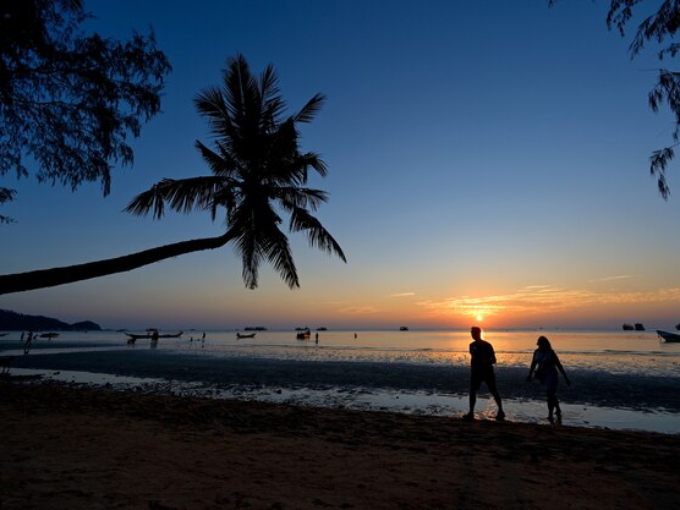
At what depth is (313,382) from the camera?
2359 centimetres

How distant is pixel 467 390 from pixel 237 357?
1215 inches

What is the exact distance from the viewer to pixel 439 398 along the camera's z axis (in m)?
17.7

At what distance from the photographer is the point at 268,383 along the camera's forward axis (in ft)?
75.1

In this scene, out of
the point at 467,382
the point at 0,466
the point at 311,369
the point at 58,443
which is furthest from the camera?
the point at 311,369

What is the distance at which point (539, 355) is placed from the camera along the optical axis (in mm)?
11564

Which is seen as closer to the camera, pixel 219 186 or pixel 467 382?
pixel 219 186

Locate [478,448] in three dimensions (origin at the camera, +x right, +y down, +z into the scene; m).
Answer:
(2.80, 3.89, 7.81)

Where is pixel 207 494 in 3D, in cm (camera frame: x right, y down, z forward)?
(-164, 297, 490)

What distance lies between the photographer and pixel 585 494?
5293mm

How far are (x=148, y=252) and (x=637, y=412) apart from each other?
17.9 metres

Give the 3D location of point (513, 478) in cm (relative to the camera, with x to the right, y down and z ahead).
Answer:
(264, 341, 589)

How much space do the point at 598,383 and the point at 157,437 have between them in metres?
24.3

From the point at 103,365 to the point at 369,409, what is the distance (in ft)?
95.2

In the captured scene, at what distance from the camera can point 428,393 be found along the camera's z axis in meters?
19.2

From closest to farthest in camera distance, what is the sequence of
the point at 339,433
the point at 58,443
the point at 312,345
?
1. the point at 58,443
2. the point at 339,433
3. the point at 312,345

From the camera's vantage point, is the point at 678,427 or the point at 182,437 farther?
the point at 678,427

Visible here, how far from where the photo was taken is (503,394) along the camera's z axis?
61.7 ft

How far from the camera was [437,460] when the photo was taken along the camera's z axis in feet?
22.5

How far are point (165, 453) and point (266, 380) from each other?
17793mm

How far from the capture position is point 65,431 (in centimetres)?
828

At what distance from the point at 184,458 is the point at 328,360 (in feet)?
114

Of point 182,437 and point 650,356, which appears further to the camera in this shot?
point 650,356
